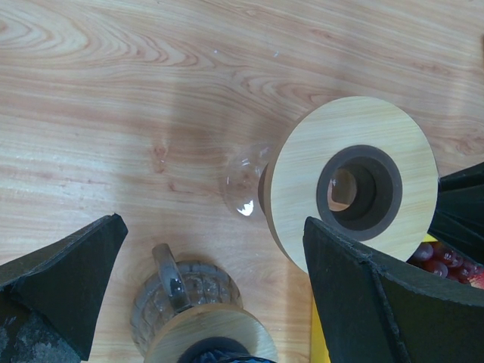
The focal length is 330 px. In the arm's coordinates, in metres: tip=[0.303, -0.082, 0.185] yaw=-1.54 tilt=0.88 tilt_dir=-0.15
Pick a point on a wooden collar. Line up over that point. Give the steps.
Wooden collar: pixel (211, 341)
Going straight down, the gripper lands at: (170, 197)
Offset right in the image ~ 0.018 m
Offset up in the image ~ -0.094 m
Image right, in the arm's axes = (cos(yaw), sin(yaw)) = (cos(-1.54), sin(-1.54)) = (0.031, -1.000)
Image up, in the arm's axes = (-sin(yaw), cos(yaw)) = (1.000, 0.031)
Move = offset right * image right + offset up * image up = 0.018 * (0.031, -1.000) + (-0.094) * (1.000, 0.031) = (-0.093, -0.021) m
Goal = tip + move = (0.303, -0.082) + (-0.093, -0.021) = (0.210, -0.103) m
Length of the move = sqrt((-0.093)**2 + (-0.021)**2) = 0.095 m
Lined up to begin with (within 0.02 m)? 0.095 >= 0.02, so no
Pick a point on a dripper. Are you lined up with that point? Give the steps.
Dripper: pixel (295, 178)
Going straight down, the gripper lands at: (170, 197)
Offset right in the image ~ 0.059 m
Offset up in the image ~ 0.020 m
Image right, in the arm's axes = (cos(yaw), sin(yaw)) = (cos(-1.54), sin(-1.54)) = (0.031, -1.000)
Image up, in the arm's axes = (-sin(yaw), cos(yaw)) = (1.000, 0.031)
Move = offset right * image right + offset up * image up = 0.059 * (0.031, -1.000) + 0.020 * (1.000, 0.031) = (0.022, -0.058) m
Goal = tip + move = (0.303, -0.082) + (0.022, -0.058) = (0.325, -0.140) m
Length of the move = sqrt(0.022**2 + (-0.058)**2) = 0.062 m
Lined up (within 0.02 m)? 0.062 >= 0.02, so no
